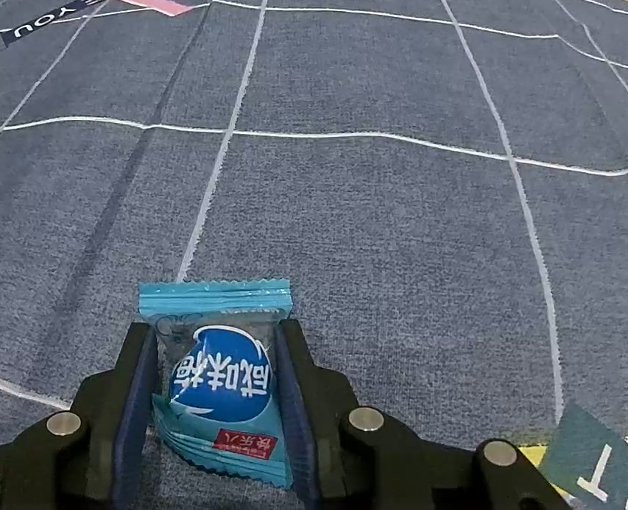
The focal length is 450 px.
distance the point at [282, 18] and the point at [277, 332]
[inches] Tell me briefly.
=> The point at [277, 332] lies at a distance from the point at [282, 18] of about 8.3 in.
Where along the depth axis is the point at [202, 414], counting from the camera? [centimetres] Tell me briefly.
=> The point at [202, 414] lies at roughly 10.3 cm from the camera.
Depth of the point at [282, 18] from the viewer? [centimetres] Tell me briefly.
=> The z-distance from the camera to the point at [282, 18] is 25.0 cm.
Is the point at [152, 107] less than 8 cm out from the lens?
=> nope
